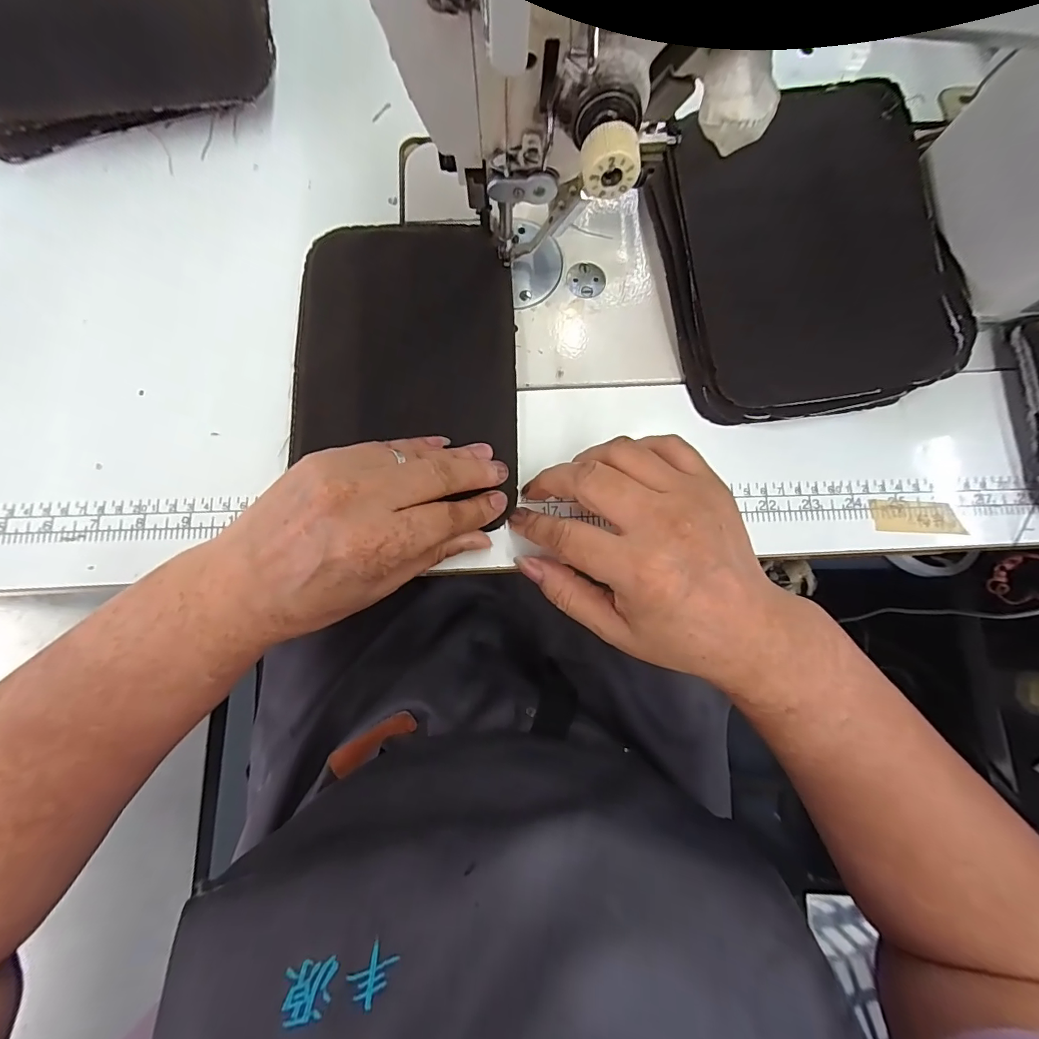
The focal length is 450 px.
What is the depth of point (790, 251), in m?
0.254
